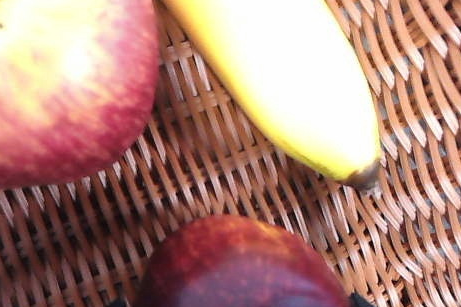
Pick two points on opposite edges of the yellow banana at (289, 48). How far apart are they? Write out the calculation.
True size ≈ 3.6 cm
Opposite edges: (230, 91), (333, 17)
Size in the image = √((333 - 230)² + (91 - 17)²) = 127 px
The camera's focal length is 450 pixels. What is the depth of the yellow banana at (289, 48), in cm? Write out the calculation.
Distance from the camera = focal length · true size / size in the image = 450 · 3.6 / 127 = 12.8 cm
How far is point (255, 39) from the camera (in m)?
0.12
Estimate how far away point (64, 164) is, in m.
0.10
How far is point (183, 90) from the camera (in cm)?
15.8
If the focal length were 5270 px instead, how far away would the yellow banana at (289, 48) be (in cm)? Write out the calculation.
Distance from the camera = focal length · true size / size in the image = 5270 · 3.6 / 127 = 149.4 cm
